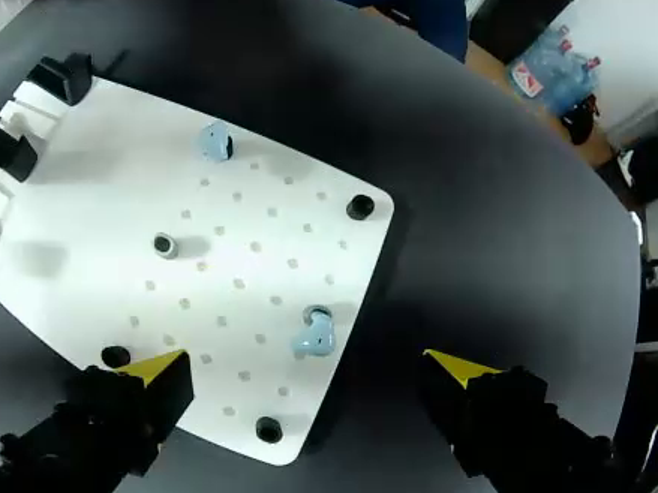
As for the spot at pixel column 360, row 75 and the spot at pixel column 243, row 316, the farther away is the spot at pixel column 360, row 75.
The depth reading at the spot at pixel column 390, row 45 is 9.0 inches.
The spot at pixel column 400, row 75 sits 8.7 inches from the camera.
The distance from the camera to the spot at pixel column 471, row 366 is 3.5 inches.
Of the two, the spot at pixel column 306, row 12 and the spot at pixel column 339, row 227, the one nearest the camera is the spot at pixel column 339, row 227.
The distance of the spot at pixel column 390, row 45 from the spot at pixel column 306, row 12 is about 3.1 inches.
